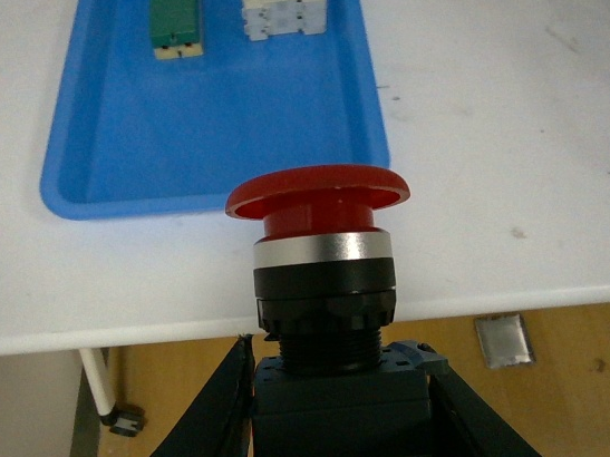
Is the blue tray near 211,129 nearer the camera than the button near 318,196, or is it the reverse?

the button

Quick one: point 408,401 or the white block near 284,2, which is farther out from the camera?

the white block near 284,2

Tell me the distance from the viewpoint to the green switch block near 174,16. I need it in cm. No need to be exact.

42 centimetres

